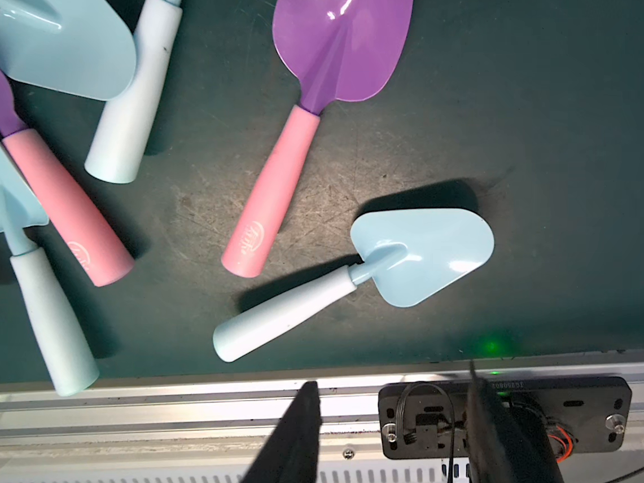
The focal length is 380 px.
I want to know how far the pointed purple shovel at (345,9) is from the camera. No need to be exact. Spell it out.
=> One hundred ninety-seven millimetres.
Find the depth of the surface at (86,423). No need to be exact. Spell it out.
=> Three hundred eighty-eight millimetres.
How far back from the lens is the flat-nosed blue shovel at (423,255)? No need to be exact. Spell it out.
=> Two hundred forty-seven millimetres.
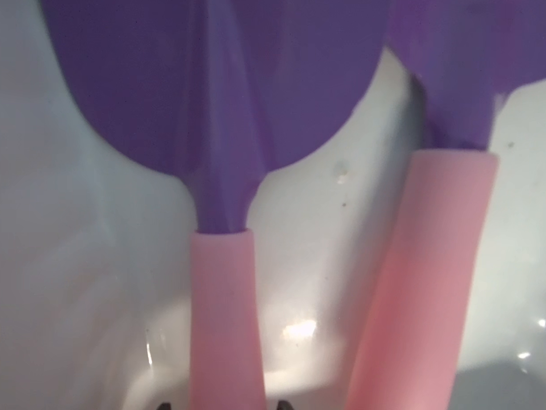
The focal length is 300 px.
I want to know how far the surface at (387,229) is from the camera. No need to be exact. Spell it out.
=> Ninety-three millimetres.
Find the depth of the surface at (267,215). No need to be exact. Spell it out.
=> Eighty-six millimetres.
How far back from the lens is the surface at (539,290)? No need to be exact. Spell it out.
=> One hundred four millimetres.
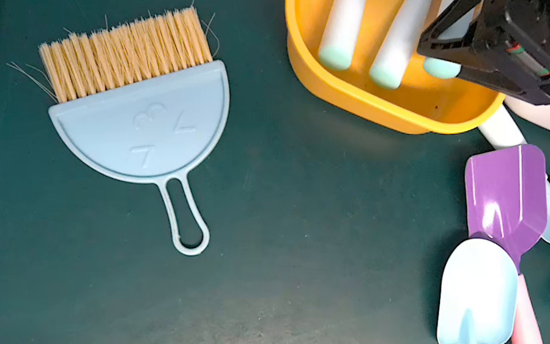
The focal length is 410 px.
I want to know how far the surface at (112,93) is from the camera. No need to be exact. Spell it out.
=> Two hundred ninety-eight millimetres.
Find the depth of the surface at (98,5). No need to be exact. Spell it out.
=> Three hundred ten millimetres.
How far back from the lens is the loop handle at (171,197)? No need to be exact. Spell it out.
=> Three hundred seven millimetres.
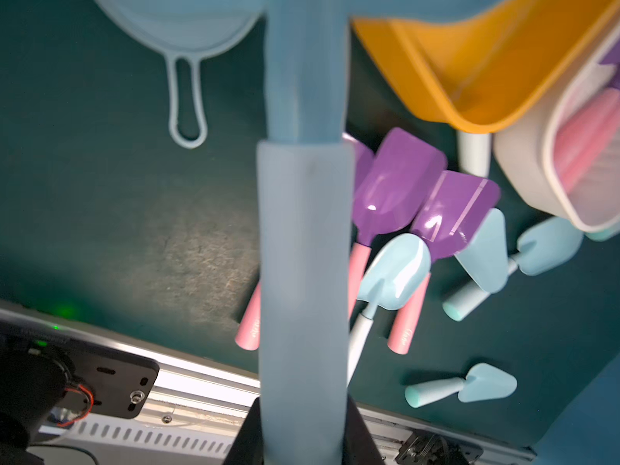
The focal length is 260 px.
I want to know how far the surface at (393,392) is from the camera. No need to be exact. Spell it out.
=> Three hundred ninety-one millimetres.
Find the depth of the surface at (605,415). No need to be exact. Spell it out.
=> Five hundred nineteen millimetres.
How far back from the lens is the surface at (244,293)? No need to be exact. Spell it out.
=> Two hundred sixty-five millimetres.
